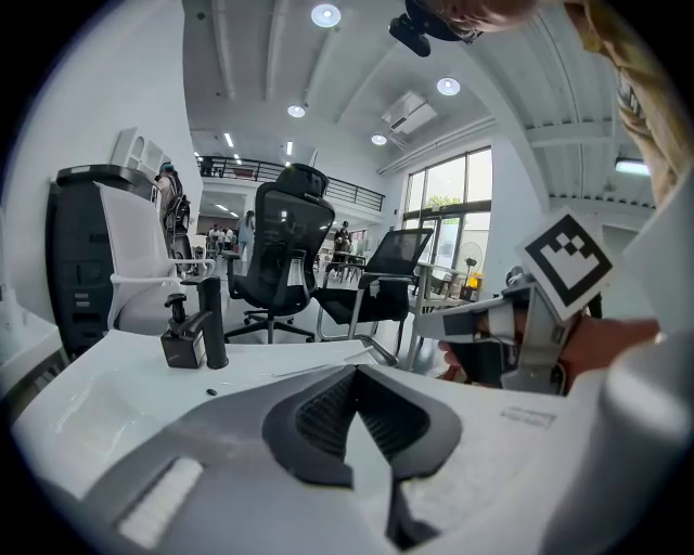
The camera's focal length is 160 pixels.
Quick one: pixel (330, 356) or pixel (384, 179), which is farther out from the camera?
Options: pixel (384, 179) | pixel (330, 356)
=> pixel (384, 179)
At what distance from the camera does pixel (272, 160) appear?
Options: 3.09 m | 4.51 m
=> 4.51 m
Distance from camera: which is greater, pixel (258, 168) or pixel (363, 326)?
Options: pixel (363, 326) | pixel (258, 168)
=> pixel (258, 168)
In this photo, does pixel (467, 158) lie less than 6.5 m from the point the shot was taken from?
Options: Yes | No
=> Yes
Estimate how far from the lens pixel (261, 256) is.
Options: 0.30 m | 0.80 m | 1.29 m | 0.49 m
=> 0.80 m
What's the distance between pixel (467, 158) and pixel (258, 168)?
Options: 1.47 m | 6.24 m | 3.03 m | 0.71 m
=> 6.24 m
